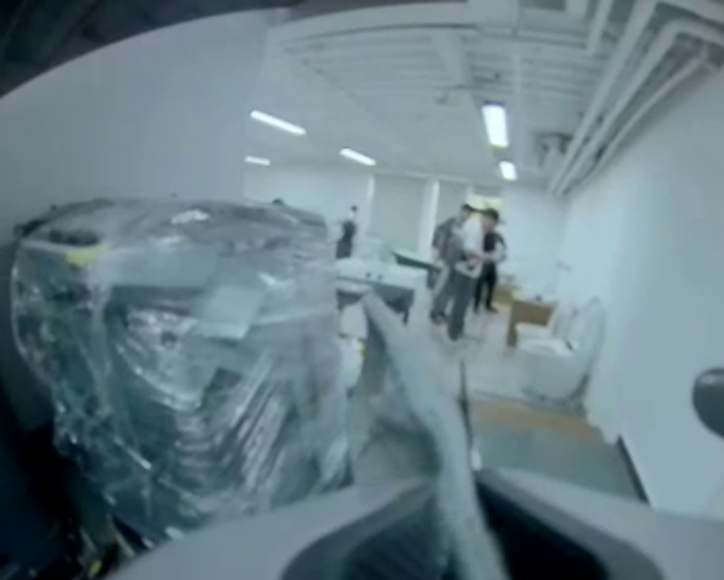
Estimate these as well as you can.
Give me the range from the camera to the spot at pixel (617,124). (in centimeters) roughly 193.5 cm
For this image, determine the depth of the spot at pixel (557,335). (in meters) roughly 2.661 m
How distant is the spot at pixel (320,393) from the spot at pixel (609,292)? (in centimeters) roughly 245.2 cm
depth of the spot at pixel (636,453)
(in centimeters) roughly 101.5 cm
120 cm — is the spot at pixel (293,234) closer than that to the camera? yes
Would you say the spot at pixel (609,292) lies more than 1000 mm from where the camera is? yes
